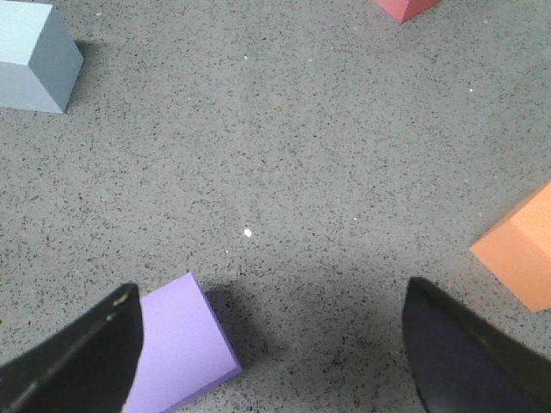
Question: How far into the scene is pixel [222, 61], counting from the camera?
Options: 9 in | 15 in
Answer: 15 in

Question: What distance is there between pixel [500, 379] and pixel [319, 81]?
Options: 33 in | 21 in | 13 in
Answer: 13 in

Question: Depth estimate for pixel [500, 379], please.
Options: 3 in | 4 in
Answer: 3 in

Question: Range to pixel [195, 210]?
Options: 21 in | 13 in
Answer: 13 in

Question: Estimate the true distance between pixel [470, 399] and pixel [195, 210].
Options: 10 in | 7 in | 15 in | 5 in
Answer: 10 in

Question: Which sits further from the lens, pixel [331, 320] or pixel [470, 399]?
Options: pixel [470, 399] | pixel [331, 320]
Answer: pixel [331, 320]

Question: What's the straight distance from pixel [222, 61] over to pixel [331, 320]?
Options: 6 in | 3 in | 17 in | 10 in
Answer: 10 in

